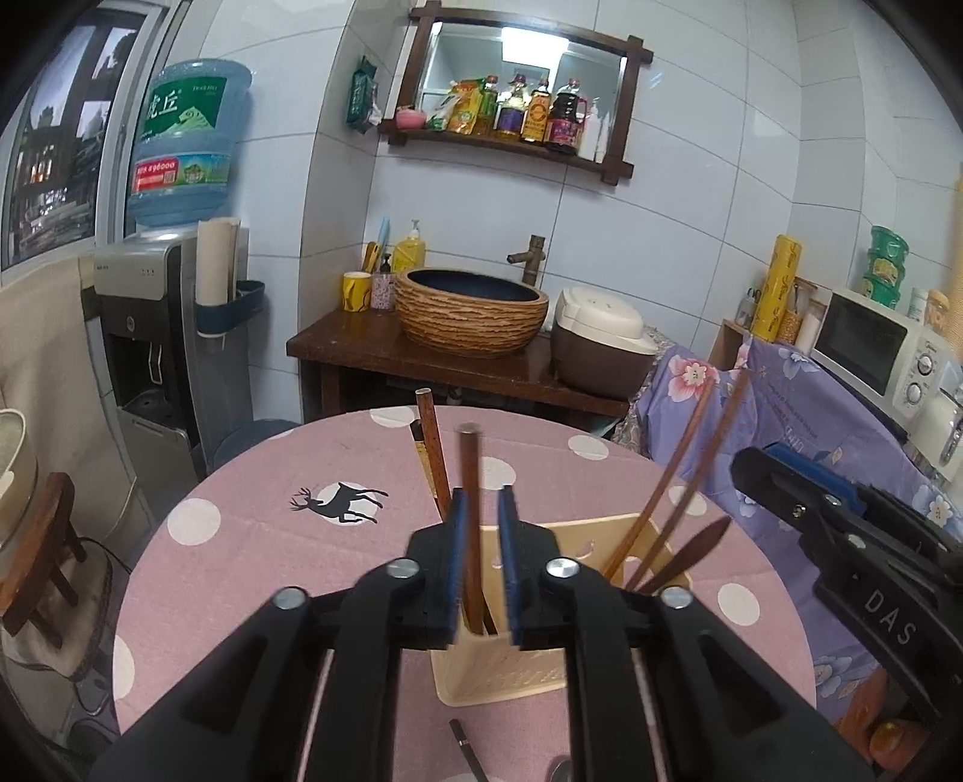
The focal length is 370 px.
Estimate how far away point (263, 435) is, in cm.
84.4
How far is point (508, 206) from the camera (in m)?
1.016
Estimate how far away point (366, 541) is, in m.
0.352
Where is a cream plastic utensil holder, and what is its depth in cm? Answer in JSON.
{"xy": [483, 669], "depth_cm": 16.9}
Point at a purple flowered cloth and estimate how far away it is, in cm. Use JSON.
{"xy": [794, 403], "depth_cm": 73.2}
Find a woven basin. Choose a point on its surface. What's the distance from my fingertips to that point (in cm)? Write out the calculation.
Where the fingertips would meet: at (481, 500), depth ≈ 13.1 cm
Woven basin: at (452, 310), depth ≈ 74.5 cm
Ahead = object depth - fingertip depth = 74.5 - 13.1 = 61.4 cm
Right of the fingertips ≈ -6.1 cm
Down from the fingertips ≈ -22.7 cm
Distance = √(ahead² + right² + down²) = √(61.4² + (-6.1)² + (-22.7)²) = 65.7 cm
